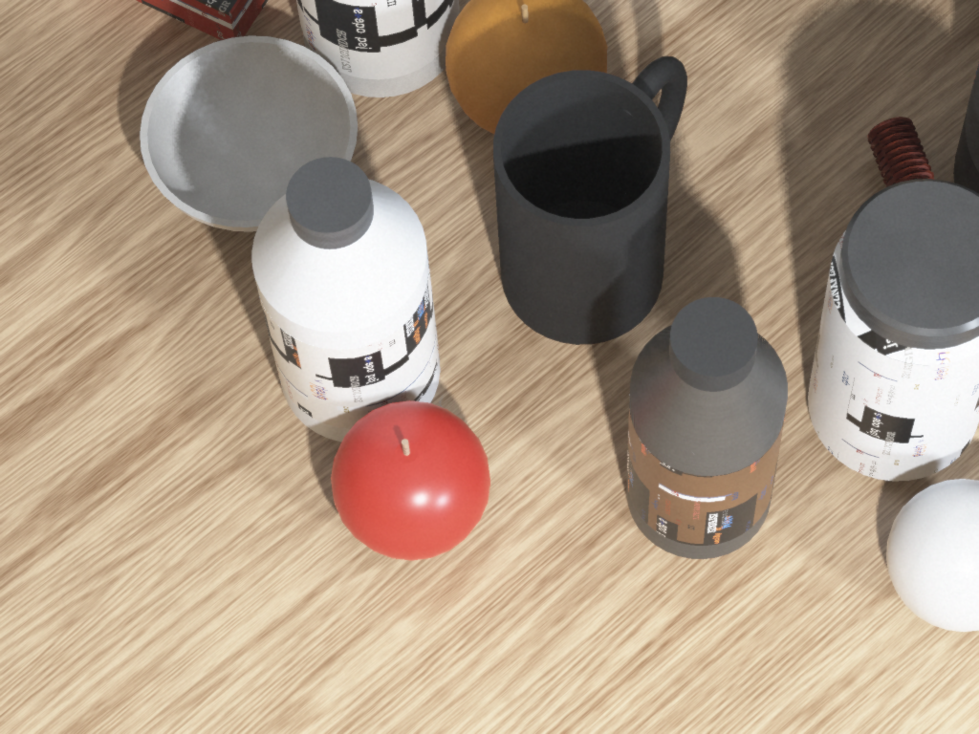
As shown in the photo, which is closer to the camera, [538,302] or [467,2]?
[538,302]

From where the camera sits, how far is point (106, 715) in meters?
1.064

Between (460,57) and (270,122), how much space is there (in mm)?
92

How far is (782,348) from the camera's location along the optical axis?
1118mm

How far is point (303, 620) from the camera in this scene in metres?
1.077

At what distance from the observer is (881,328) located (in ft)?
3.211

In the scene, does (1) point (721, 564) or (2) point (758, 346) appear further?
(1) point (721, 564)

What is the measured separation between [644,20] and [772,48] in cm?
5.5

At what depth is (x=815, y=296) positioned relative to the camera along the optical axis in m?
1.127

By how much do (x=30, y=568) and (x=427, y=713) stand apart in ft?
0.545

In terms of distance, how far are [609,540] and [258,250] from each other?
0.597ft

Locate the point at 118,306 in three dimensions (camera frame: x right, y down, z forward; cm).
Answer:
(-15.0, -2.4, 113.5)

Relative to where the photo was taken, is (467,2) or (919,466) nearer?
(919,466)

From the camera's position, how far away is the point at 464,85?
1.123 meters

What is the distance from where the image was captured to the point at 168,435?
1.111m

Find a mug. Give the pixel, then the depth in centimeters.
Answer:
(586, 173), 112.1 centimeters

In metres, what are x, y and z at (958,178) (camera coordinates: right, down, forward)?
(0.189, -0.076, 1.134)

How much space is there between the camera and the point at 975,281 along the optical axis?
3.207 feet
